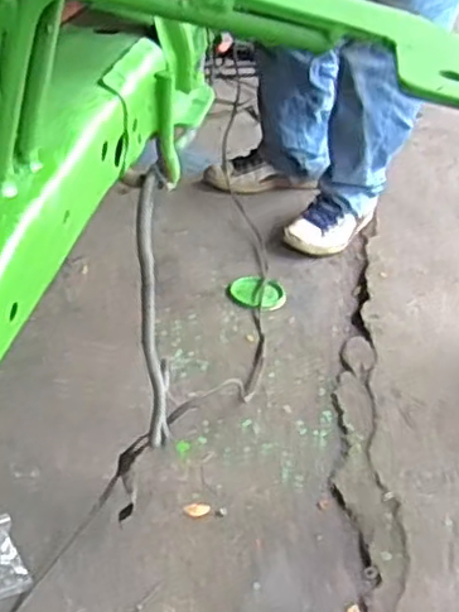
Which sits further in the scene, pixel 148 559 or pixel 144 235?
pixel 148 559

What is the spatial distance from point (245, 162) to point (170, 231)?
326 mm

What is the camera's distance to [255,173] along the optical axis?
69.78 inches

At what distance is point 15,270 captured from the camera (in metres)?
0.325

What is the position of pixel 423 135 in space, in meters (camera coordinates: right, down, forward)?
(0.537, -0.473, 2.203)

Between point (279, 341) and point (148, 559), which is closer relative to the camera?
point (148, 559)

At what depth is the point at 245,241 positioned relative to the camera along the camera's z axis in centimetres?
156.0

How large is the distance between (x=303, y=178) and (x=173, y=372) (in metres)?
0.733

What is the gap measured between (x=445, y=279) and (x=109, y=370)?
0.668 meters

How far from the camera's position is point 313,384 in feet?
3.988

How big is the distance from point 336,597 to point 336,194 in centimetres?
86.7

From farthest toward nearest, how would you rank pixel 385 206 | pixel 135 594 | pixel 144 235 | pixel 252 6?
pixel 385 206 → pixel 135 594 → pixel 144 235 → pixel 252 6

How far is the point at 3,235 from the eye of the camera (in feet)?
1.068

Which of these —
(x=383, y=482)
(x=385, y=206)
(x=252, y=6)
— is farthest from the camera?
(x=385, y=206)

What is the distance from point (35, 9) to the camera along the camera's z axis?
28.9cm

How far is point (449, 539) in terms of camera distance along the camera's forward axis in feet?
3.163

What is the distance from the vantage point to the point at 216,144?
1.866 m

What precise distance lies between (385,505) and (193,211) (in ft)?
2.608

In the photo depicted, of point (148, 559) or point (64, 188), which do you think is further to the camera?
point (148, 559)

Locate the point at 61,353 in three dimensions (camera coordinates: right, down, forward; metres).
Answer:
(-0.253, 0.072, 1.219)

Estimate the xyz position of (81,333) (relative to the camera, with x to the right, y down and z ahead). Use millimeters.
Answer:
(-231, 43, 1268)

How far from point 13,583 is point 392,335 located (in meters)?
0.718

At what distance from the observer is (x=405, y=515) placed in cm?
98.9
